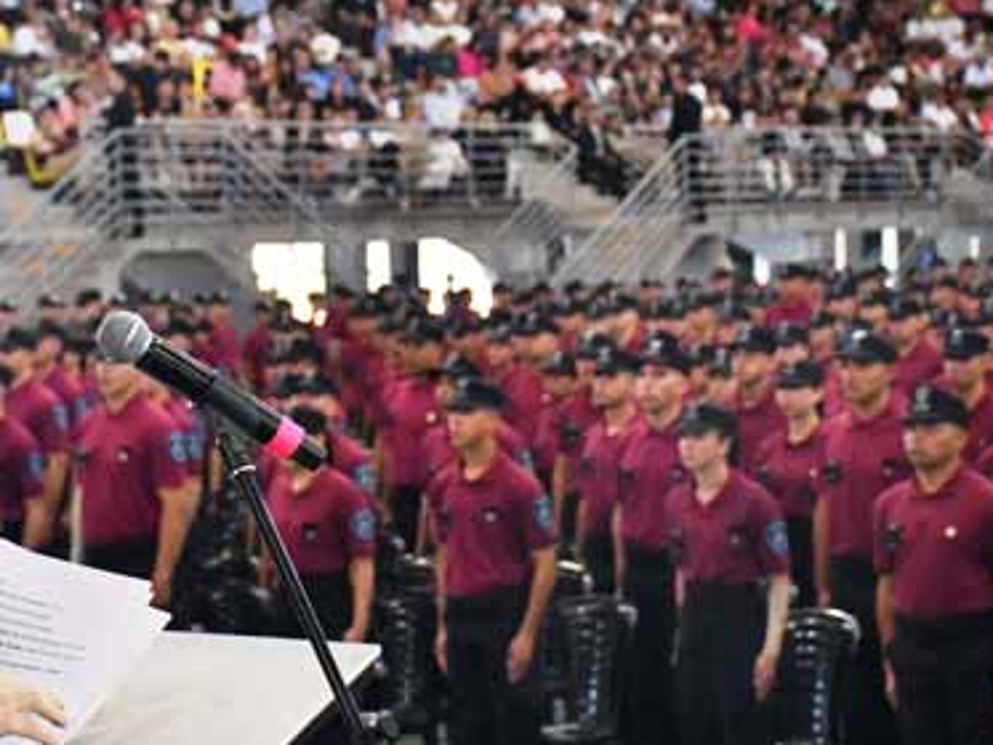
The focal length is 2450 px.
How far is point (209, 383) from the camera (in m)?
3.19
